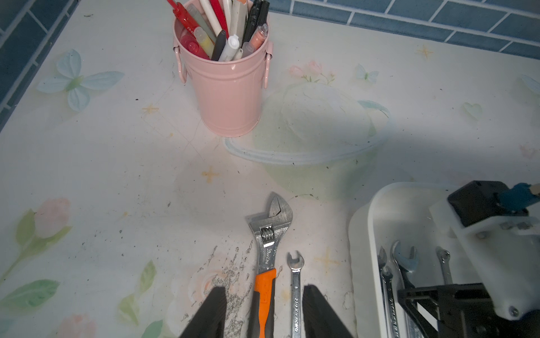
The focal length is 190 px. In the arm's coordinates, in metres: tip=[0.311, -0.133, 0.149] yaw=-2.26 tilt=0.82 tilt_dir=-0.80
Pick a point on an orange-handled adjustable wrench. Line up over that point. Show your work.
Orange-handled adjustable wrench: at (270, 233)
Where the gripper would land: (250, 268)
Gap right in the picture: about 0.022 m
Gap up in the picture: about 0.036 m
Picture right, in the arm's axes = (cos(yaw), sin(yaw)) = (cos(-2.26), sin(-2.26)) = (-0.636, -0.772)
Picture up, in the arm's axes = (-sin(yaw), cos(yaw)) = (0.772, -0.636)
Move = gap right * picture right + gap up * picture up = 0.022 * (-0.636, -0.772) + 0.036 * (0.772, -0.636) = (0.014, -0.040) m
New position = tip + move = (0.311, -0.133) + (0.014, -0.040) = (0.325, -0.173) m
Distance to move = sqrt(0.014^2 + (-0.040)^2) = 0.042 m
Lined up to begin with (within 0.02 m)? 0.042 >= 0.02, so no
